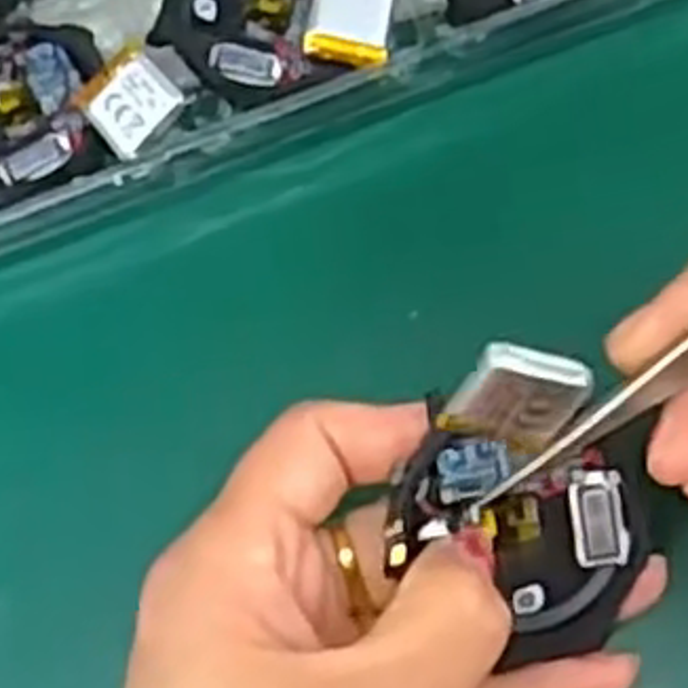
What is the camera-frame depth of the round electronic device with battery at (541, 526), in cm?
25.2
